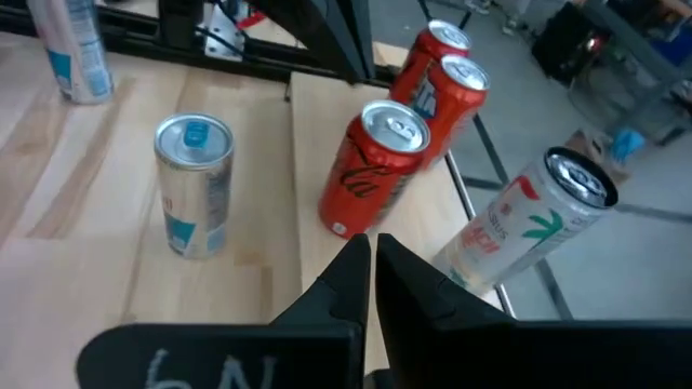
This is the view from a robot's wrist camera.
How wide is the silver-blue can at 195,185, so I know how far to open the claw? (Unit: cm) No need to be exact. Best guess: 5 cm.
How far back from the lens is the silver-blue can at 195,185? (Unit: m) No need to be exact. Around 0.24 m.
